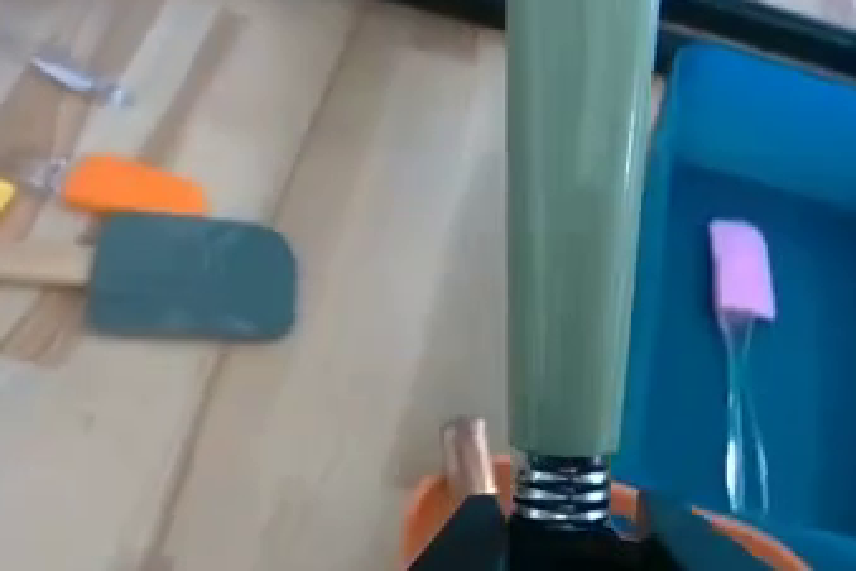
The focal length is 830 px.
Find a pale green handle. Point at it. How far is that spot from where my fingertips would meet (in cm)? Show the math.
Where the fingertips would meet: at (586, 540), depth ≈ 10.9 cm
Pale green handle: at (582, 203), depth ≈ 8.3 cm
Ahead = object depth − fingertip depth = 8.3 − 10.9 = -2.6 cm
Right of the fingertips ≈ -0.3 cm
Down from the fingertips ≈ -3.8 cm
Distance = √(ahead² + right² + down²) = √((-2.6)² + (-0.3)² + (-3.8)²) = 4.6 cm
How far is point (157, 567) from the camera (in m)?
0.306
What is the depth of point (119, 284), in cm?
35.0
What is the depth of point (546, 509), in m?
0.092
